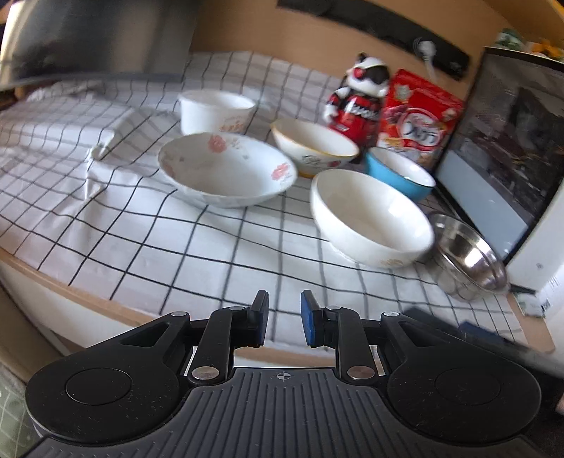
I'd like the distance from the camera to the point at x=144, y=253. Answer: ~0.239 m
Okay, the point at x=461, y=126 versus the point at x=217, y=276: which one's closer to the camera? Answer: The point at x=217, y=276
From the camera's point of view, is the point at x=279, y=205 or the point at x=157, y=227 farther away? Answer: The point at x=279, y=205
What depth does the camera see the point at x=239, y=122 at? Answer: ~0.443 m
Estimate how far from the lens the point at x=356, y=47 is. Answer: ~0.503 m
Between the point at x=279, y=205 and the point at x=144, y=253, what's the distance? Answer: ~0.191 m
